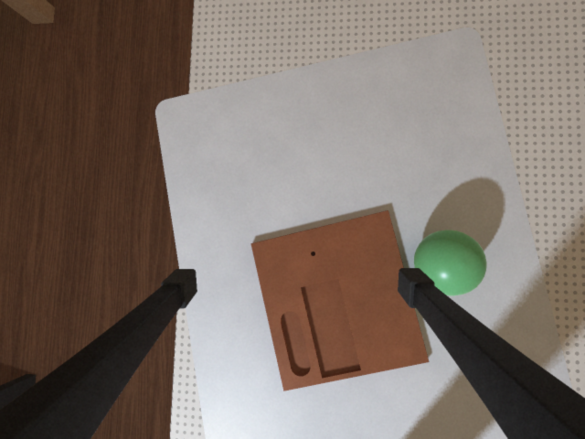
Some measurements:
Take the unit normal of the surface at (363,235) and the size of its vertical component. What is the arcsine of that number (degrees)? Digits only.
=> 90
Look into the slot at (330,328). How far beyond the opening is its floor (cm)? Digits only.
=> 0.6
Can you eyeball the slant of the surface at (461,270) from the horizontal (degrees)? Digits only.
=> 9
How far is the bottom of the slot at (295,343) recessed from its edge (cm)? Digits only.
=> 0.7
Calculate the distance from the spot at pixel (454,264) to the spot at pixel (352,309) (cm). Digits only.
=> 11.9
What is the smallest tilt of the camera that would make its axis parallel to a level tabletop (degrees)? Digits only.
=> 83
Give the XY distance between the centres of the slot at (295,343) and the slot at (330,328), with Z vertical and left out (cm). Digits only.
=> 4.4
